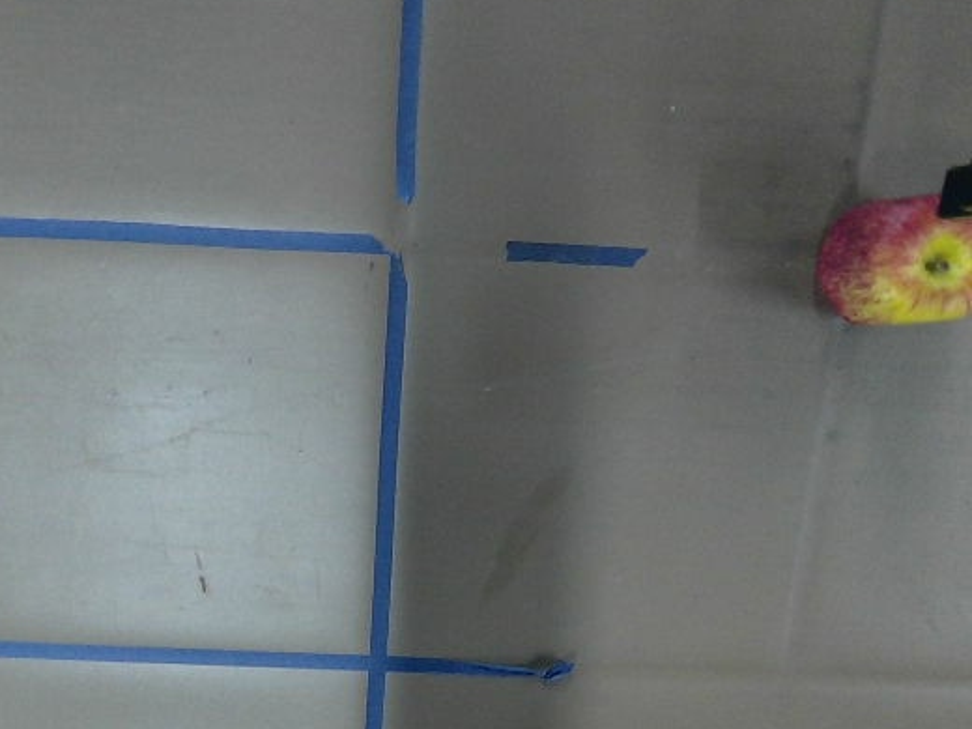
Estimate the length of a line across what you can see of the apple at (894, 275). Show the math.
True size ≈ 5.7 cm
Edges: (894, 200), (894, 322)
Size in pixels = 322 - 200 = 122 px
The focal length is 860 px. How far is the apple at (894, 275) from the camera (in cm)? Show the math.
Depth = focal length * true size / size in pixels = 860 * 5.7 / 122 = 40.2 cm
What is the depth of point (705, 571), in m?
0.495
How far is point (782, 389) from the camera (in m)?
0.474
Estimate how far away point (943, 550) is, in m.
0.494
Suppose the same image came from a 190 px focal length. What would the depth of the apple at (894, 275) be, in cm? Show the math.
Depth = focal length * true size / size in pixels = 190 * 5.7 / 122 = 8.9 cm
